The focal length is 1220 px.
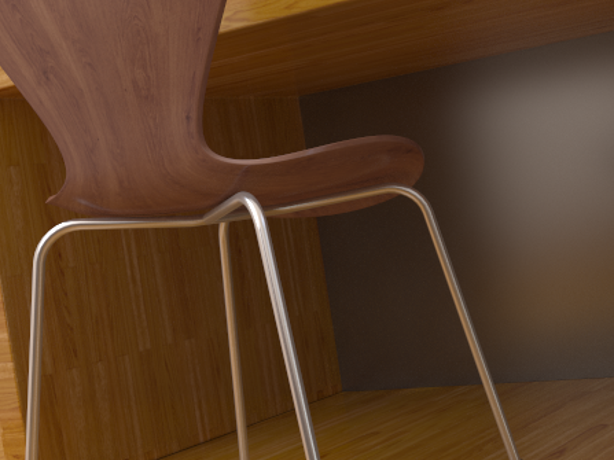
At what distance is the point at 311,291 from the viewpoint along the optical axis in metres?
2.25

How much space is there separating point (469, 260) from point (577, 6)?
2.06 feet

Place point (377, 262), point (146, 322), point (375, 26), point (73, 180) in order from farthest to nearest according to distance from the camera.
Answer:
point (377, 262) > point (146, 322) > point (375, 26) > point (73, 180)

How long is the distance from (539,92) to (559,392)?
0.49 m

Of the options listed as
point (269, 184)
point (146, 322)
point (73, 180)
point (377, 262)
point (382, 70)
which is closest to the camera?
point (269, 184)

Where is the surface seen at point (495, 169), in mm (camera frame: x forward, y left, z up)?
(2049, -319, 103)

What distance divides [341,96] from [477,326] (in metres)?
0.49

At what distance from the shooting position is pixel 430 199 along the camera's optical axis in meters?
2.13

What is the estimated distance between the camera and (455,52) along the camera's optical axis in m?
1.92

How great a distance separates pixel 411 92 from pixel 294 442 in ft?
2.17

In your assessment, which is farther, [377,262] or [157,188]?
[377,262]

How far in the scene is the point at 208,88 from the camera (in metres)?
1.97

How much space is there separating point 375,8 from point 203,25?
1.04 ft

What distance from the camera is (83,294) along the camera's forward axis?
1.82 metres

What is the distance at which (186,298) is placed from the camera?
198 centimetres

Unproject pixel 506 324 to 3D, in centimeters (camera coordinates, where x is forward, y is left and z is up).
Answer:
(207, -34, -16)

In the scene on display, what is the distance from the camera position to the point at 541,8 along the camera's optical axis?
156cm

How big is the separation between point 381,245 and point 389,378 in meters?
0.24

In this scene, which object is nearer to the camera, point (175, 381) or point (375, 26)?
point (375, 26)

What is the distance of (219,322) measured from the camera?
204cm

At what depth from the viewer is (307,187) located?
48.8 inches

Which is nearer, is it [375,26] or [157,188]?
[157,188]

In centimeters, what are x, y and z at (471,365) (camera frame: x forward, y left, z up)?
(211, -29, -24)
